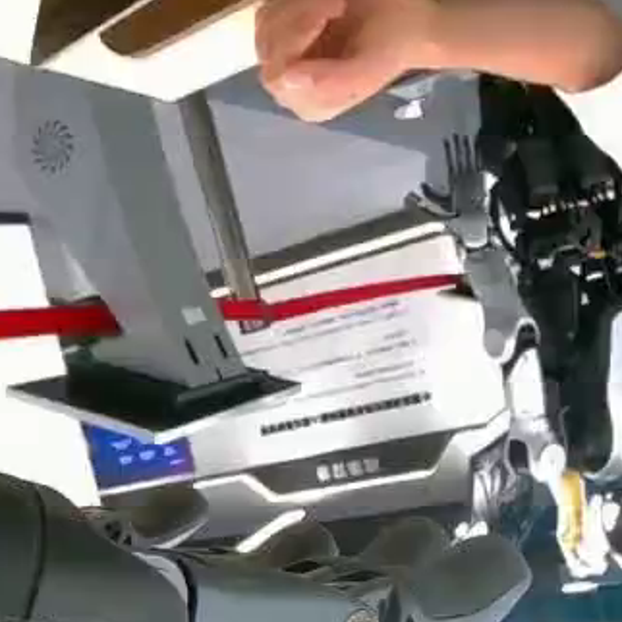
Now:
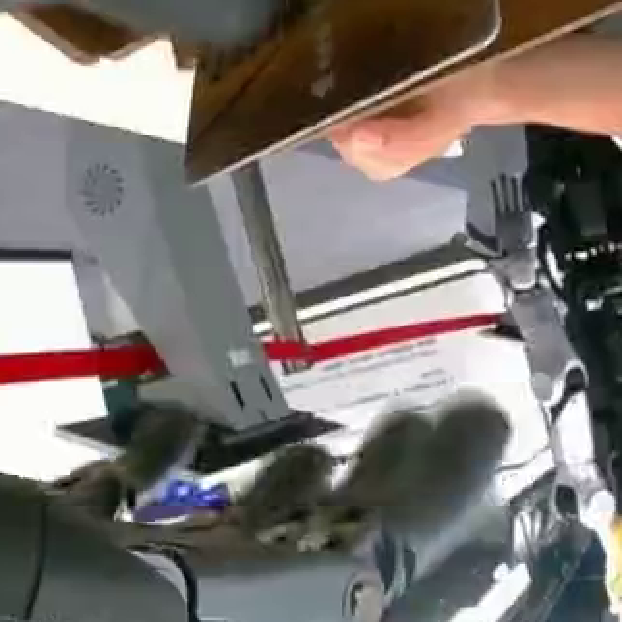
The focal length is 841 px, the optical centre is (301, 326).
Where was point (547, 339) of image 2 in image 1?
[500, 296]
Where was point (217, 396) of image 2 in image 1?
[171, 354]
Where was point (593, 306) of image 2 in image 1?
[545, 264]
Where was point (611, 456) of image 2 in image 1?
[562, 411]
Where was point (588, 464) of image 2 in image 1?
[539, 419]
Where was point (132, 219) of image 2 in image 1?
[83, 176]
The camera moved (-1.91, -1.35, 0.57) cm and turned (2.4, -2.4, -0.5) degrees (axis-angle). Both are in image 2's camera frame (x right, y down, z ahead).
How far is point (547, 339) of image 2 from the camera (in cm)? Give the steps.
Match in image 1: (500, 296)
Lens distortion: small
Without the rotation = (500, 296) rotated by (-2.4, 2.4, 0.5) degrees = (538, 333)
Disparity in x = 538 - 547 = -9 px, too small to triangulate
Depth by eye ≈ 191.4 cm
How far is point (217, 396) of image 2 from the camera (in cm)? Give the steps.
Match in image 1: (171, 354)
Lens distortion: small
Without the rotation = (171, 354) rotated by (-2.4, 2.4, 0.5) degrees = (206, 388)
Disparity in x = 206 - 217 = -11 px
Pixels from centre = 206 - 301 = -95 px
Depth = (focal length · move right - pixels from centre · move ahead) / disparity = (841 · (-1.91) - (-95) · 0.57) / (-11) = (-1606.31 - (-54.15)) / (-11) = -1552.16 / (-11) = 141.1 cm
